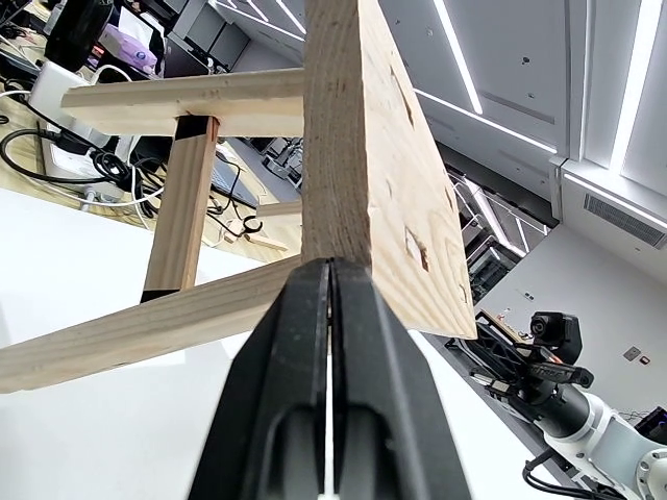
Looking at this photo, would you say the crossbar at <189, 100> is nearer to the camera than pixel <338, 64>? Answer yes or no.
no
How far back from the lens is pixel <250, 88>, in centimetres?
16.9 centimetres
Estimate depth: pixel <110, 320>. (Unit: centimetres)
15.0 centimetres
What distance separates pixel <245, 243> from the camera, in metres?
0.659 metres
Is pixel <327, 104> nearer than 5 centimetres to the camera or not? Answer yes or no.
no
